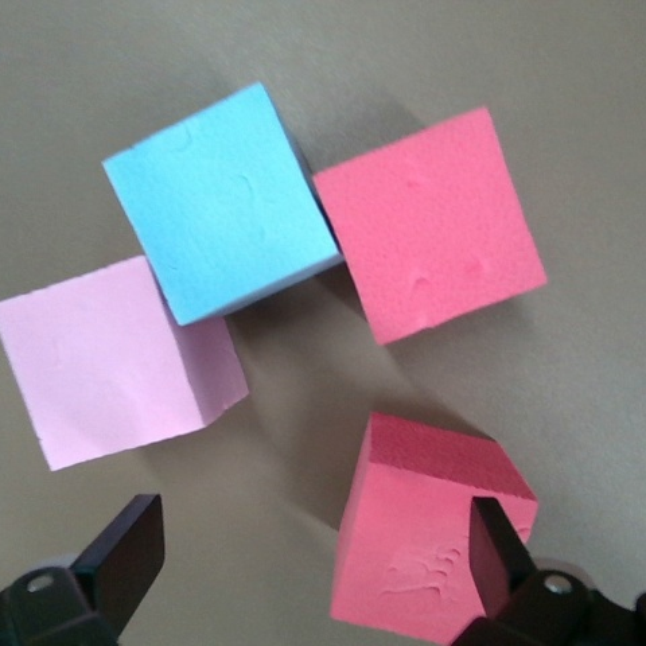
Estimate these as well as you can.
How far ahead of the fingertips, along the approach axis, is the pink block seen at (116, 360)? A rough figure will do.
Approx. 2 cm.
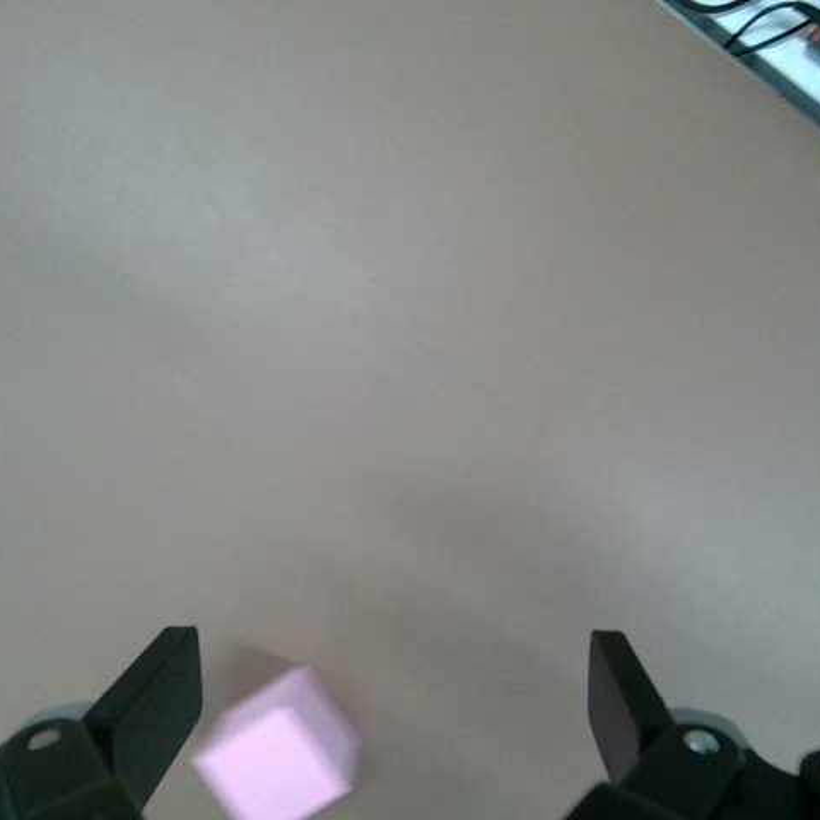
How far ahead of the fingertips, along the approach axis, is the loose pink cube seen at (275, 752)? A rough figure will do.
Approx. 21 cm.
